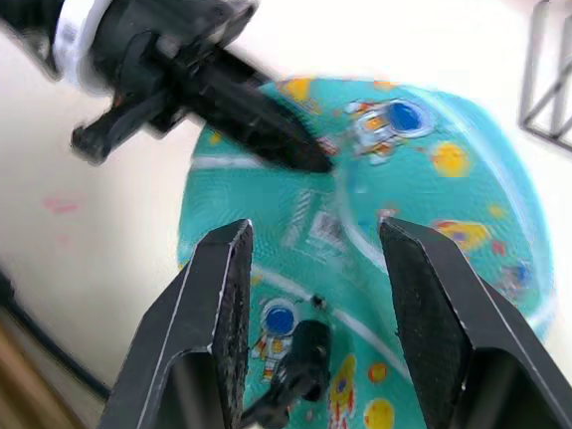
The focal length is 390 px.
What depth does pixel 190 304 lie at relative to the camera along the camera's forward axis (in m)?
0.066

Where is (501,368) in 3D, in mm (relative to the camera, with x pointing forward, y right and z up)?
(58, 32, -23)

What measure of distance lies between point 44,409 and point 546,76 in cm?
52.3

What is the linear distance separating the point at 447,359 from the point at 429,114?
0.359 ft

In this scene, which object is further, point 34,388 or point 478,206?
point 34,388

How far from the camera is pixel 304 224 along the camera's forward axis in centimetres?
18.5

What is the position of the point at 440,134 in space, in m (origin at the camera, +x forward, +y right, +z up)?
(0.147, 0.059, 0.030)

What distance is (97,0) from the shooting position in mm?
129

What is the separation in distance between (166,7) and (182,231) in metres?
0.095

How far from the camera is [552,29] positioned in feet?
1.481

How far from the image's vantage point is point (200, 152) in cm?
18.1

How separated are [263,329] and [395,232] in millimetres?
117

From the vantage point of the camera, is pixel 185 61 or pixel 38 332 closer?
pixel 185 61

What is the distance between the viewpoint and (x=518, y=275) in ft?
0.428

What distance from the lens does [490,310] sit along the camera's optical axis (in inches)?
2.49

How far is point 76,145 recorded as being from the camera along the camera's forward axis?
0.129 m

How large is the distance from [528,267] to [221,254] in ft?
0.366

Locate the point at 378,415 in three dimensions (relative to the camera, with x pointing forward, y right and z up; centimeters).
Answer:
(15.9, 3.8, -8.2)

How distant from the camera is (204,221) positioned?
18.2 centimetres
